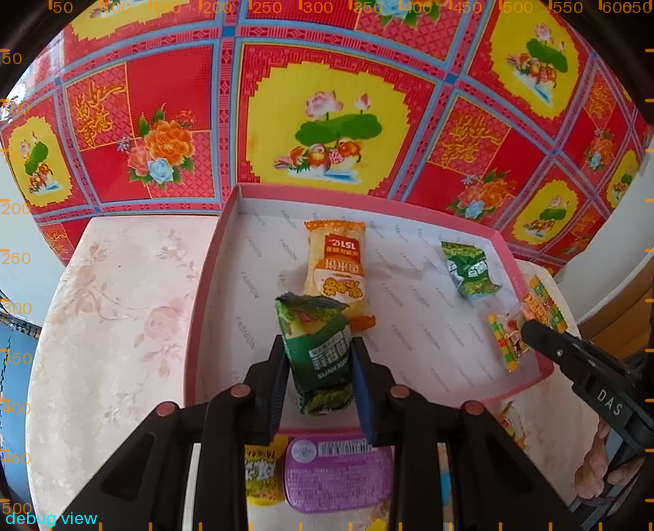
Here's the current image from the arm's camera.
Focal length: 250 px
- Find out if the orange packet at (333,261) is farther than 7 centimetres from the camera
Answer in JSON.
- {"estimate": true}
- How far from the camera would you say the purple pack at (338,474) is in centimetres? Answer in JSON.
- {"estimate_cm": 10.2}
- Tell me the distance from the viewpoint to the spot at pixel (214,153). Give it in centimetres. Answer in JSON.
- {"estimate_cm": 16.8}
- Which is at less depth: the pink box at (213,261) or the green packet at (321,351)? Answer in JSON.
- {"estimate": "green packet"}
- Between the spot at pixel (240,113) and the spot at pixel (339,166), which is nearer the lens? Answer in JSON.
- {"estimate": "spot at pixel (240,113)"}
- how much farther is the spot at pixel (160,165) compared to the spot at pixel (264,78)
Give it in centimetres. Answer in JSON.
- {"estimate_cm": 4.0}
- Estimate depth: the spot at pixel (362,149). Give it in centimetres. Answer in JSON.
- {"estimate_cm": 17.8}
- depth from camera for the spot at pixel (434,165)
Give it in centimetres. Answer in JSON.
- {"estimate_cm": 19.0}
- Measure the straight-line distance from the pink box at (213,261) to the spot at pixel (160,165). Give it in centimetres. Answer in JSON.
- {"estimate_cm": 10.6}
